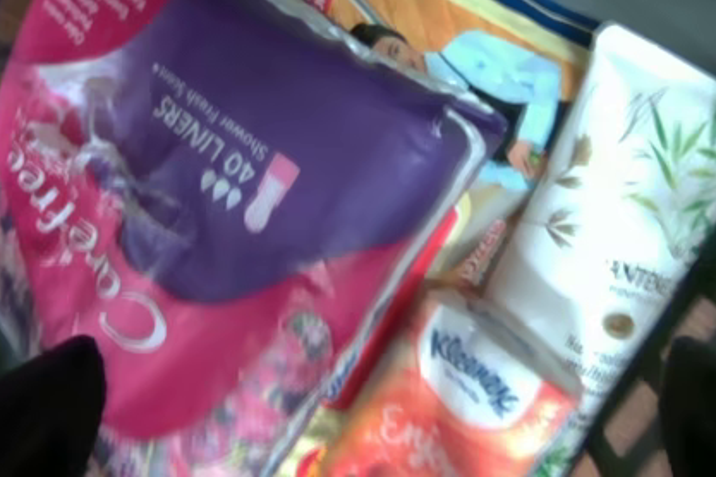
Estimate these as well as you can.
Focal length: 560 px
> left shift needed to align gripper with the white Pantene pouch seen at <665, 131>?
no
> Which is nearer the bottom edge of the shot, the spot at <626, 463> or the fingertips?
the spot at <626, 463>
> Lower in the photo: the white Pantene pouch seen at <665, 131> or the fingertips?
the fingertips
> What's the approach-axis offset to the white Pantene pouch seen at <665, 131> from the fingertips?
around 9.9 centimeters
